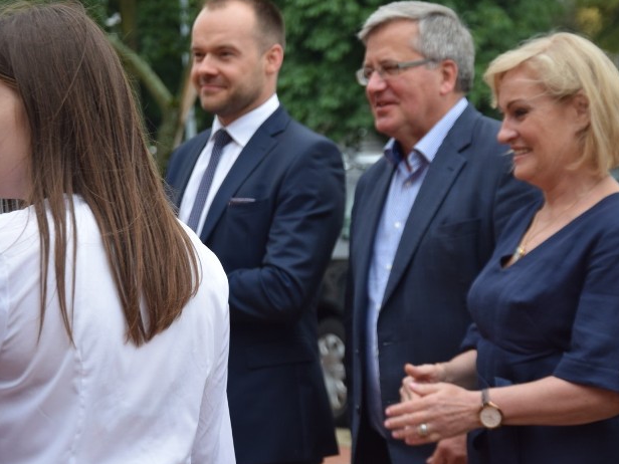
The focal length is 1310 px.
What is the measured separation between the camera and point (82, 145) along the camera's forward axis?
203 centimetres

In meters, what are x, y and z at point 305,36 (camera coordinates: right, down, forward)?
(-0.07, -3.73, 25.01)

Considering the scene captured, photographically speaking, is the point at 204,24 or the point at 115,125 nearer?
the point at 115,125

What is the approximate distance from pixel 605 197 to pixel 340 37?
21832 mm

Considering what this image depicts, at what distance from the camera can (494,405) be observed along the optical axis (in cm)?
303

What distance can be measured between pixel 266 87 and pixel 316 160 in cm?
36

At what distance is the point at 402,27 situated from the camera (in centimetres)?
406

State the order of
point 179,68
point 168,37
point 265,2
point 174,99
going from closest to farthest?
point 265,2
point 174,99
point 168,37
point 179,68

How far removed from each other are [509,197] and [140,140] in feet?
5.79

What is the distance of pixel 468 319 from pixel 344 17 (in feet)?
68.9

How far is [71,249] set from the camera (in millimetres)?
1936

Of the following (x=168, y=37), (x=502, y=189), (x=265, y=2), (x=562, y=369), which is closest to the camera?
(x=562, y=369)

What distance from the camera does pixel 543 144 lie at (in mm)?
3174

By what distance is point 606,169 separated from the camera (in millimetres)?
3147

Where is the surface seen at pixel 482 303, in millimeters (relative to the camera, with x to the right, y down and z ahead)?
(420, 174, 3186)

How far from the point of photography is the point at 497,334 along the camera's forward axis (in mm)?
3128

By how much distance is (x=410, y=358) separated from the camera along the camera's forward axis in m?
3.75

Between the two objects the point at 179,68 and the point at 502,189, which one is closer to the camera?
the point at 502,189

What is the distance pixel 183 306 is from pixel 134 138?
0.28 meters

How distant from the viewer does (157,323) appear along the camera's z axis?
6.63 feet

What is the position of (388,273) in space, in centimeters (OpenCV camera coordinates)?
(23, 12, 389)

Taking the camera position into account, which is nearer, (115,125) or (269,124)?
(115,125)

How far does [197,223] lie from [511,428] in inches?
52.7
